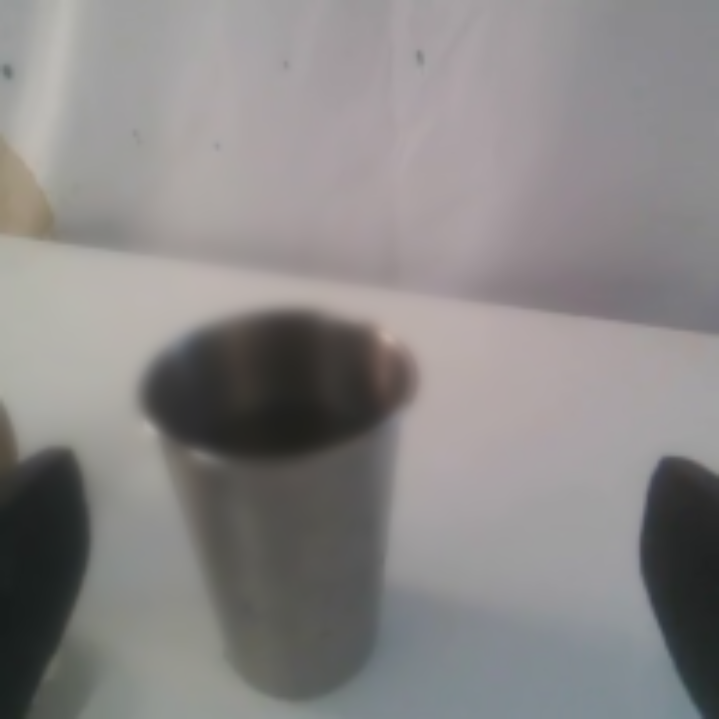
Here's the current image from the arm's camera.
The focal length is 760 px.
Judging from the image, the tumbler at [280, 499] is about 13.2 cm long.
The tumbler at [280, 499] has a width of 7.1 cm.
